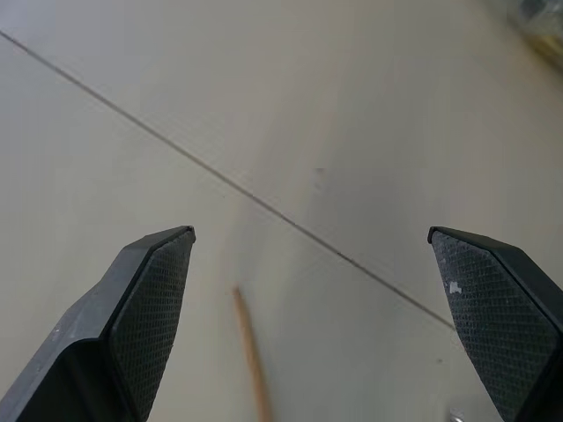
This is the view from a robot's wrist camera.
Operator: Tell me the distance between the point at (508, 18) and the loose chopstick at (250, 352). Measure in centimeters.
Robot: roughly 31.9 cm
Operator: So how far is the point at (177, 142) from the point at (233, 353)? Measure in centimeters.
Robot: roughly 10.5 cm
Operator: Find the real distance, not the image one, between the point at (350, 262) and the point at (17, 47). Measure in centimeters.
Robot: roughly 19.7 cm
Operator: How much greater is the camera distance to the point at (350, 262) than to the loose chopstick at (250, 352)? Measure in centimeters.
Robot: roughly 3.1 cm
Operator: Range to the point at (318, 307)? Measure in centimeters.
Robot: roughly 17.0 cm
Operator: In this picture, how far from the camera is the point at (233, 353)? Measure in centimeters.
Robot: roughly 15.0 cm
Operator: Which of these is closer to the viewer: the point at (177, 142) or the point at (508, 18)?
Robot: the point at (177, 142)
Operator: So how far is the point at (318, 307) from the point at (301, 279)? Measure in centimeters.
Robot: roughly 1.6 cm
